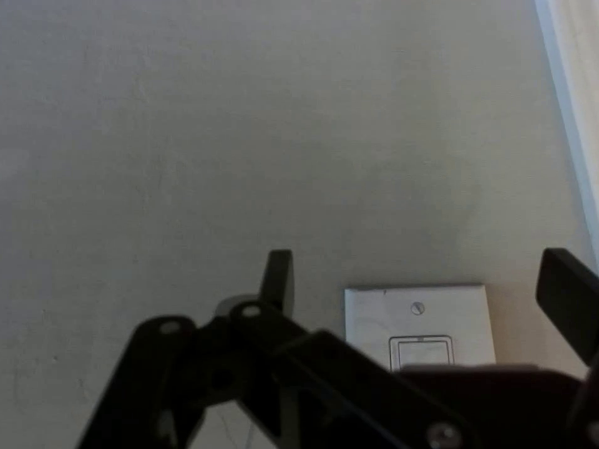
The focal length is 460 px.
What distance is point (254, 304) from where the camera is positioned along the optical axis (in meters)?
0.12

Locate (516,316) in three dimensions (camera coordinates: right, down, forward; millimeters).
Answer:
(124, 52, 251)

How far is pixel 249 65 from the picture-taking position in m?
0.32

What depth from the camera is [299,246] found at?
275 millimetres

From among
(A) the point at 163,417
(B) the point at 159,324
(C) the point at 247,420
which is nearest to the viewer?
(A) the point at 163,417

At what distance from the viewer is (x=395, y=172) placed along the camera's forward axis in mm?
286

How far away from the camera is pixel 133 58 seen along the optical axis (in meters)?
0.33

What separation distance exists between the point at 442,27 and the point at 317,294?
0.21 m

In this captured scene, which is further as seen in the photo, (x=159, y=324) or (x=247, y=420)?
(x=247, y=420)

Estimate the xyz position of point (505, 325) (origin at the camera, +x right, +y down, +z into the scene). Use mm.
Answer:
(116, 57, 250)

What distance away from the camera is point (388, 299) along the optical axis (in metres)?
0.26

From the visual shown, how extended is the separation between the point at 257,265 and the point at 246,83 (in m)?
0.13

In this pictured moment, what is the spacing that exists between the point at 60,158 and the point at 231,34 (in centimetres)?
14.1

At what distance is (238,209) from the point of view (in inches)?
11.27

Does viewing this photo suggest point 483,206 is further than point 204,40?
No

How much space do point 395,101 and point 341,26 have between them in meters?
0.07

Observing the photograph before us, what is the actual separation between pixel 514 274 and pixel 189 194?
203mm

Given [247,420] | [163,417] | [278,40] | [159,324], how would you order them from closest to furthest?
[163,417], [159,324], [247,420], [278,40]

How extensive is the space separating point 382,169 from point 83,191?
188 mm

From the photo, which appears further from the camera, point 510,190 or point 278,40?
point 278,40

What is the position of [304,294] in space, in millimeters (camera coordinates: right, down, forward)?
(3, 41, 265)

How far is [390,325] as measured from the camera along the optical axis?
250 mm

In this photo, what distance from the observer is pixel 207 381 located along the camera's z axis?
11.4 cm
